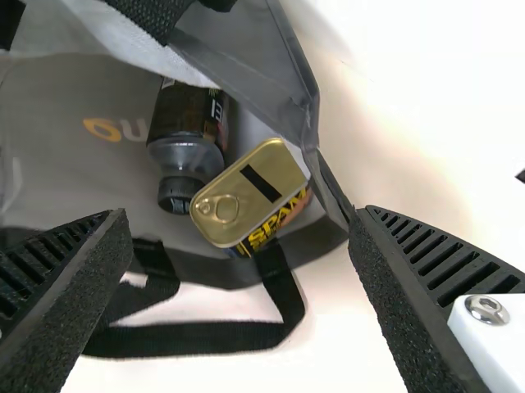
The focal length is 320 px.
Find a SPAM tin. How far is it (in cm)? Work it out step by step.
Pixel: (257, 196)
Opposite edges: (228, 169), (277, 229)
Apparent size = √((277 − 228)² + (229 − 169)²) = 77 px
Real size ≈ 6.4 cm
Depth = focal length × real size / apparent size = 320 × 6.4 / 77 = 26.6 cm
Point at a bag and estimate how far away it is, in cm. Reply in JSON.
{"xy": [83, 67], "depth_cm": 35.0}
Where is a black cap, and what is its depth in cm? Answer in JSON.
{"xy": [177, 190], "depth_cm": 25.6}
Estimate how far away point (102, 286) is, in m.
0.094
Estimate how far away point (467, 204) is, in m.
0.290
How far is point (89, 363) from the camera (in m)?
0.247
